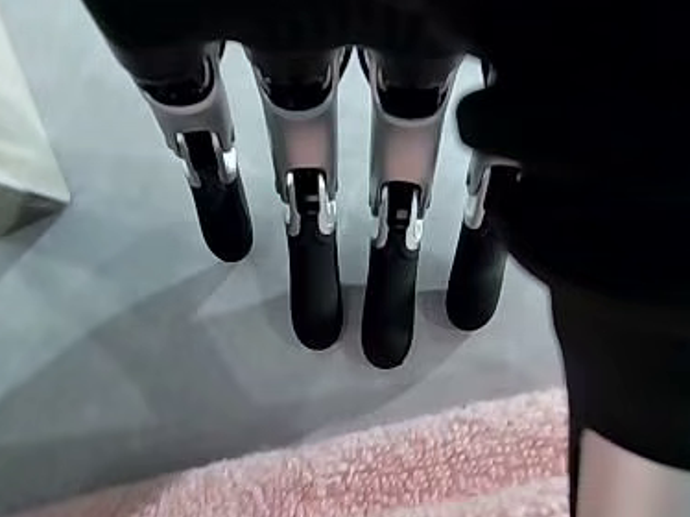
In this photo, of the spot at pixel (635, 495) and the spot at pixel (373, 510), the one closer to the camera is the spot at pixel (635, 495).
The estimated depth of the spot at pixel (253, 462) from the camera is thirteen centimetres.
In the comparison between the spot at pixel (630, 342) and the spot at pixel (504, 453), the closer to the camera is the spot at pixel (630, 342).
From where the picture was taken, the spot at pixel (635, 357) is about six centimetres away.
The spot at pixel (373, 340) lies at roughly sixteen centimetres from the camera.
